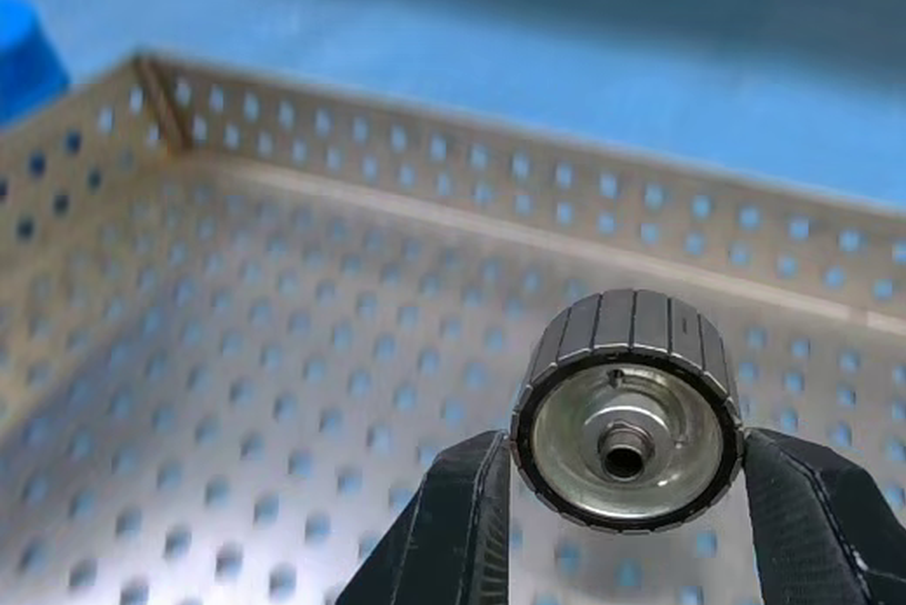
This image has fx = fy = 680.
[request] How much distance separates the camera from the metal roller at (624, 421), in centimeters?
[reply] 10.4
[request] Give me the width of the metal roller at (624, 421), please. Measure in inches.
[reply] 1.3
